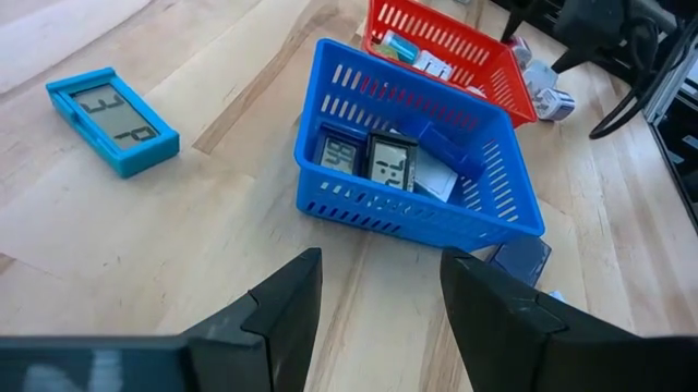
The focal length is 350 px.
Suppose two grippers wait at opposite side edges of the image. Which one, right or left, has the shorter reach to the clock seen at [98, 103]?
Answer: left
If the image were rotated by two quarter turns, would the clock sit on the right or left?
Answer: right
